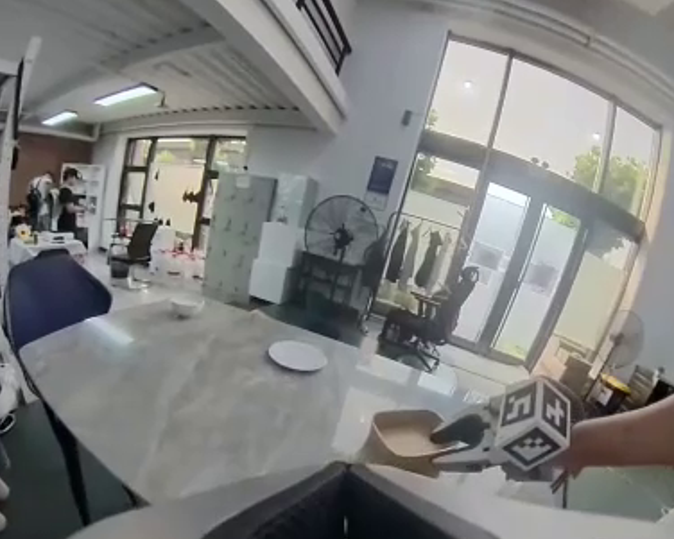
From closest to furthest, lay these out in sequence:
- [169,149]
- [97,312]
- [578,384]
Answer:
[97,312] < [578,384] < [169,149]

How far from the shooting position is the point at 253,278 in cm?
365.6

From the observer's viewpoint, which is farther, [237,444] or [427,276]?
[427,276]

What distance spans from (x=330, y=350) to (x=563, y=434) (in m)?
0.652

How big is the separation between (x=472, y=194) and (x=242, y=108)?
3617 millimetres

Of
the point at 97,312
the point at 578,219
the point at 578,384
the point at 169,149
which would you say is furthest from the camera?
the point at 169,149

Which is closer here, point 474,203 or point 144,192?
point 474,203

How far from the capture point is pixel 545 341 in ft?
10.563

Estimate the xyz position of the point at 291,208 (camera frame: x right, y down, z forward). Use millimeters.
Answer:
(-598, -815, 3641)

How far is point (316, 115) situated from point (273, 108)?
1125 mm

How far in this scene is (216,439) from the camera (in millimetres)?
352

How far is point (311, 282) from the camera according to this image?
377.4 cm

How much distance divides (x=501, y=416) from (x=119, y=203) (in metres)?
7.216

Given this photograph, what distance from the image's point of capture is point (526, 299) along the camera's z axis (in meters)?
3.389

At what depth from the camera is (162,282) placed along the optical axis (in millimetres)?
4009

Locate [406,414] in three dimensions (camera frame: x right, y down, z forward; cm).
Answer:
(14.1, 28.8, 48.1)

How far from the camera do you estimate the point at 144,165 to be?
16.512 feet

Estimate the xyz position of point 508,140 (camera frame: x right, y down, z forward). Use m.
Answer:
(2.323, -1.906, 3.402)

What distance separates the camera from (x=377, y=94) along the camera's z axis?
3619 mm

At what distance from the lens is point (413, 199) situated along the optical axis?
3.755 metres

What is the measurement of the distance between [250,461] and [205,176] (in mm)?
5256

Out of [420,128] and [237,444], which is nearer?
[237,444]

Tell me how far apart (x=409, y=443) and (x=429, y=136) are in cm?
406.2
